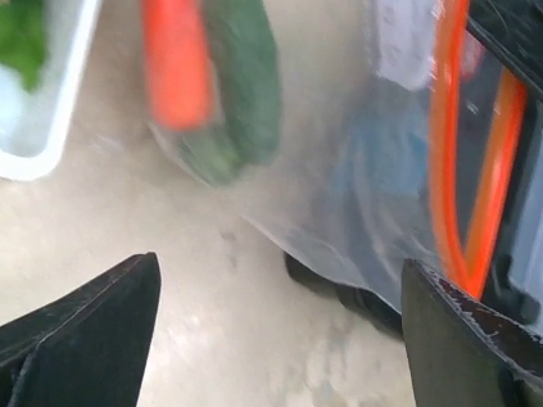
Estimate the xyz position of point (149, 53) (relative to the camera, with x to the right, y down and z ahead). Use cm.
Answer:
(-8.0, -10.0, 36.7)

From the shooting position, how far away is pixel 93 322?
0.104 metres

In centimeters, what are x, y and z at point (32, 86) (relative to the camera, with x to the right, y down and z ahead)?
(-15.2, -7.5, 35.9)

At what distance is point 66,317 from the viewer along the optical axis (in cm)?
10.1

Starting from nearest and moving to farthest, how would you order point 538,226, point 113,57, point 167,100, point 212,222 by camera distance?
1. point 538,226
2. point 167,100
3. point 113,57
4. point 212,222

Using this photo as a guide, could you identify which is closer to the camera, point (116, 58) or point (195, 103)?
point (195, 103)

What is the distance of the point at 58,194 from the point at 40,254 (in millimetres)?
41

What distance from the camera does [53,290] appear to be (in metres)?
0.375

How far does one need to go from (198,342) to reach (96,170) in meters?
0.150

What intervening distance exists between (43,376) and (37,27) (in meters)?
0.325

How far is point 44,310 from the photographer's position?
106 millimetres

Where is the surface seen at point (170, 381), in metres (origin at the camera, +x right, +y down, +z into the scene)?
(-0.074, 0.131, 0.419)

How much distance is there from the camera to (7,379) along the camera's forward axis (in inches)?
2.99

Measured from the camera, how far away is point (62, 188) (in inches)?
14.94

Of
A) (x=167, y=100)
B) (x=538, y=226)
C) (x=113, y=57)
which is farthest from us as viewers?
(x=113, y=57)

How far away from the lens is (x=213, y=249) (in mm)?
441

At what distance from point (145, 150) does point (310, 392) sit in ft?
0.822

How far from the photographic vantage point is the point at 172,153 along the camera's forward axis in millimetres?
418

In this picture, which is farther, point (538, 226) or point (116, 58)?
point (116, 58)

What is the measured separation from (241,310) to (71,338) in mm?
365

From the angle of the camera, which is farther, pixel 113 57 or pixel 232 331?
pixel 232 331

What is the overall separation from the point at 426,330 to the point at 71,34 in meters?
0.276

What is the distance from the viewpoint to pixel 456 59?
0.668 feet
